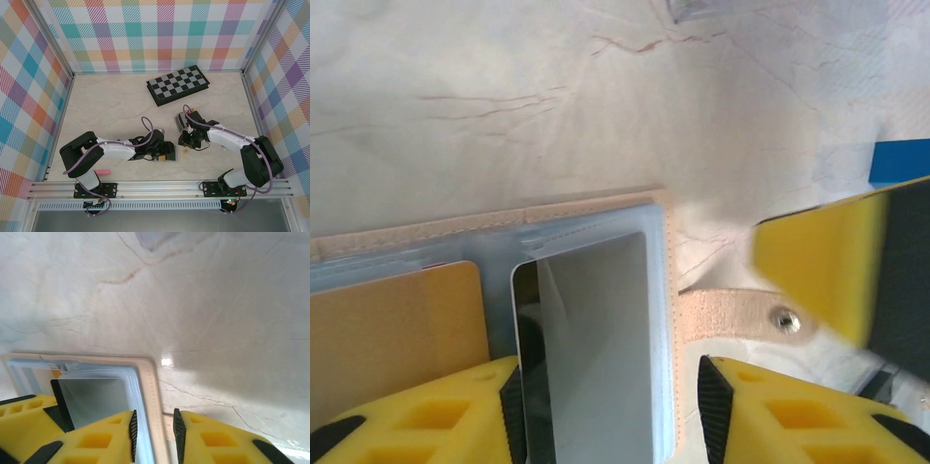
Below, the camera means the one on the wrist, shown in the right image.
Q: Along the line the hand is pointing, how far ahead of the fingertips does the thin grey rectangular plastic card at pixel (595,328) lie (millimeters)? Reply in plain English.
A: Along the tool axis, the thin grey rectangular plastic card at pixel (595,328) sits beyond the tool tip by 23 millimeters.
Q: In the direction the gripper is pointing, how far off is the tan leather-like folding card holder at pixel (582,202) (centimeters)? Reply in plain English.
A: In the pointing direction, the distance still to close between the jaws and the tan leather-like folding card holder at pixel (582,202) is 3.8 centimeters.
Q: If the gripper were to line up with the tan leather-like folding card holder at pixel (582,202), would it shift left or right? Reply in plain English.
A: The tan leather-like folding card holder at pixel (582,202) lies to the gripper's left.
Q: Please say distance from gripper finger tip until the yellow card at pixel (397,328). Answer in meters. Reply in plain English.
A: The straight-line distance between the gripper tips and the yellow card at pixel (397,328) is 0.050 meters.
